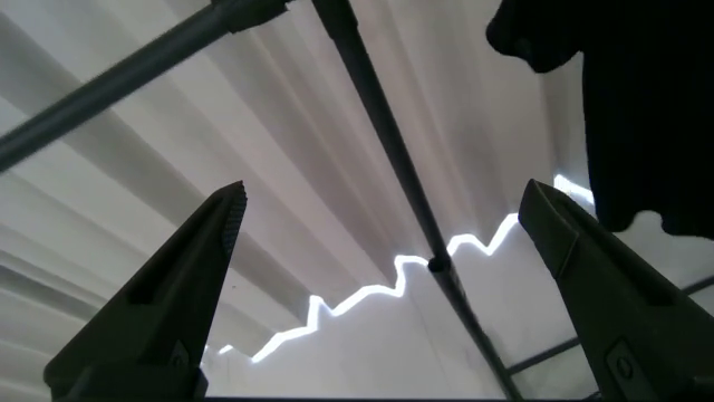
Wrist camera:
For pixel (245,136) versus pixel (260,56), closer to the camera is pixel (260,56).
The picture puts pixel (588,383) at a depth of 0.905 meters.
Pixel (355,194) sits 1.042 meters from the camera.
